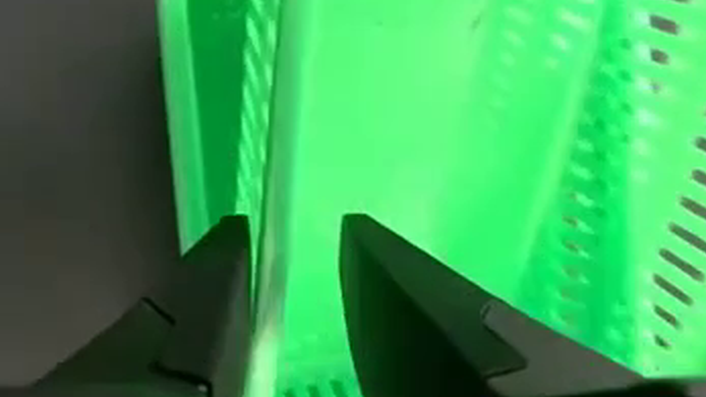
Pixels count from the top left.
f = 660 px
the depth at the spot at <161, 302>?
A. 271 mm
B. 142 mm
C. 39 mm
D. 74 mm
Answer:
D
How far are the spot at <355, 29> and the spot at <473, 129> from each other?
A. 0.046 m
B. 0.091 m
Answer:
A
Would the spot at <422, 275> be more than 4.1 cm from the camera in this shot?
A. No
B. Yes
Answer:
B
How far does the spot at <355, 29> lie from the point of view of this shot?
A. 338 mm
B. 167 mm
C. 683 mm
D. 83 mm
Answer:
B
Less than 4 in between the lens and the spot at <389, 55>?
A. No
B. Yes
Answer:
A
